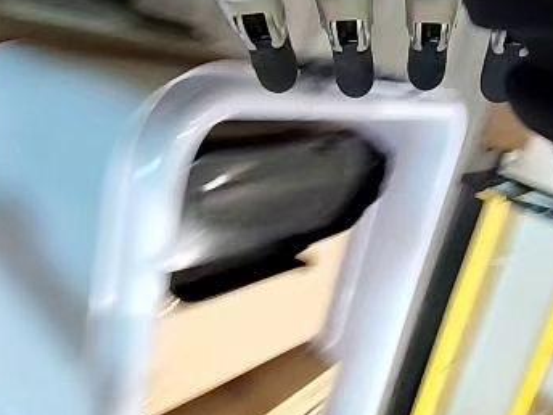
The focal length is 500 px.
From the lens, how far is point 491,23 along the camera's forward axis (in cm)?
6.4

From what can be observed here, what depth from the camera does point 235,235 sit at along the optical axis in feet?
1.283

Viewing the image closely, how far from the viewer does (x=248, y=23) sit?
15.0 cm

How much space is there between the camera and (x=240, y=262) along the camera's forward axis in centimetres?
41.8
